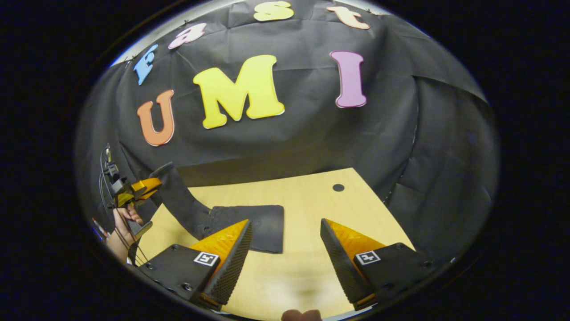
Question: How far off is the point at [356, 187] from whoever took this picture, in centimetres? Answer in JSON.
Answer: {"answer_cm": 57.8}

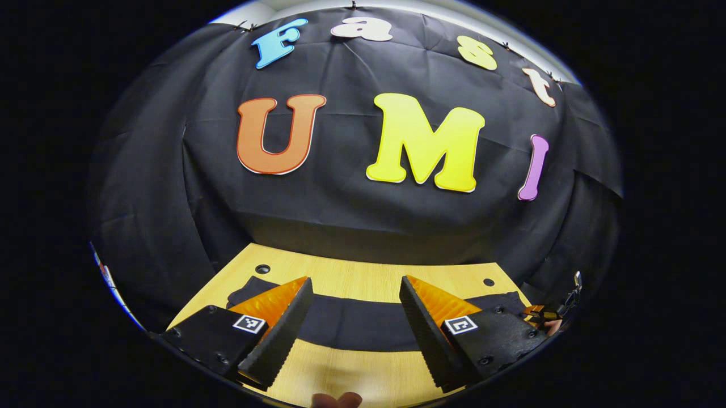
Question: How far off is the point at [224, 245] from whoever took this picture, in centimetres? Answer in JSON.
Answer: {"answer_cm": 60.2}

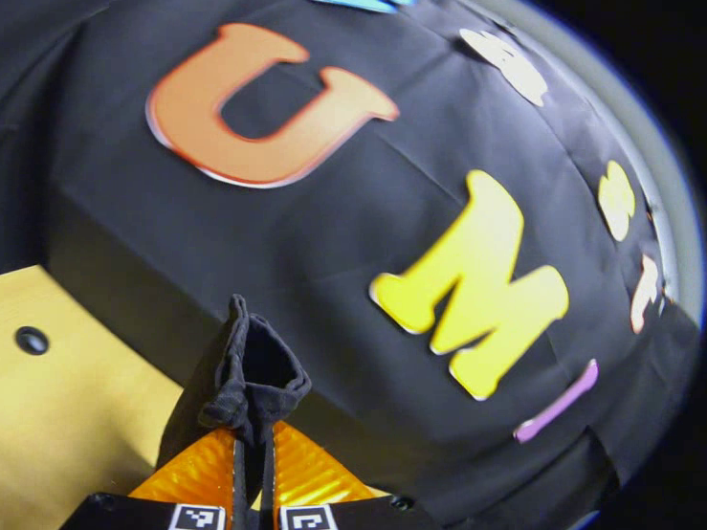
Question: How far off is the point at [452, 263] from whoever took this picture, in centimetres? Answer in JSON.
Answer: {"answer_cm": 40.8}

